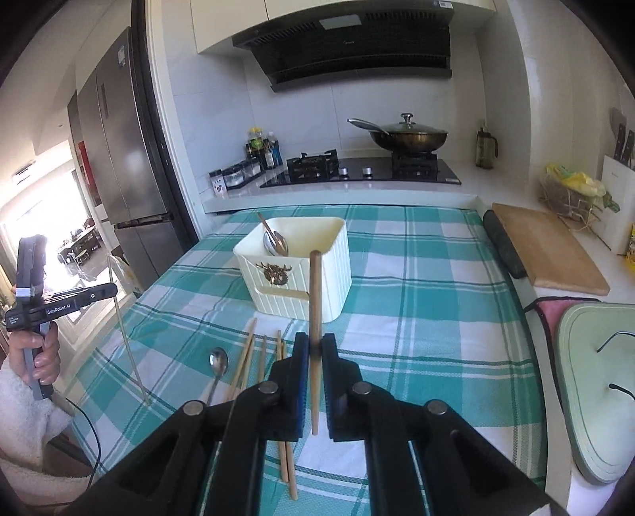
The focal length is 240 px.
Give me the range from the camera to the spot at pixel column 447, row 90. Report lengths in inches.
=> roughly 30.7 inches
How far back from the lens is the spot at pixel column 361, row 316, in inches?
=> roughly 15.0 inches
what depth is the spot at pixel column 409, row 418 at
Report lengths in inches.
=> roughly 2.6 inches
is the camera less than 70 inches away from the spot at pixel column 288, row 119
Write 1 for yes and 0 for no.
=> 1
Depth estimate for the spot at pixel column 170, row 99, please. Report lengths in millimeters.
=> roughly 639 millimeters
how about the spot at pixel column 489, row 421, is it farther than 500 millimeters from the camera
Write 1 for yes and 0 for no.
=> 0
